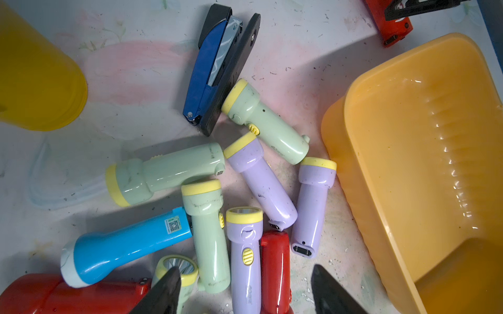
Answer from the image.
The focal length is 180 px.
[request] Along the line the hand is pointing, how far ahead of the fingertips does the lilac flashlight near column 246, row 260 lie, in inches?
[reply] 2.8 inches.
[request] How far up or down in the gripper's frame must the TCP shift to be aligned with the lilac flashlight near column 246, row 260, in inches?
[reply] 3.6 inches down.
